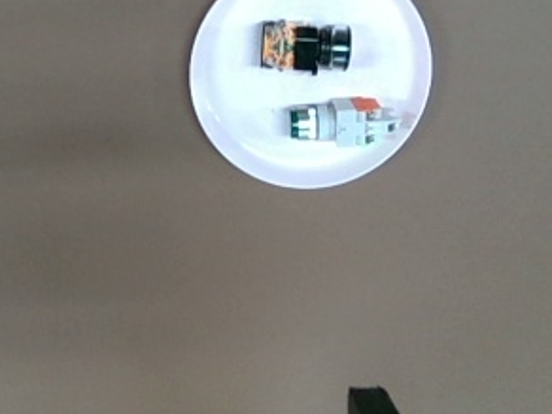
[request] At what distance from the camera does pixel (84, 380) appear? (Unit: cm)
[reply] Roughly 67.9 cm from the viewpoint.
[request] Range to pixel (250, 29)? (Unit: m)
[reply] Estimated at 0.558 m.
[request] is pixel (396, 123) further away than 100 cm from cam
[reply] No
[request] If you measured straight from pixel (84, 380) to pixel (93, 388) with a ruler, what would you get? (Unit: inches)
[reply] Approximately 0.5 in.
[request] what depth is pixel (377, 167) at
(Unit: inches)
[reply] 24.1 in or so.
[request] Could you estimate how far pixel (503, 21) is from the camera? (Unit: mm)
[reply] 575 mm from the camera.
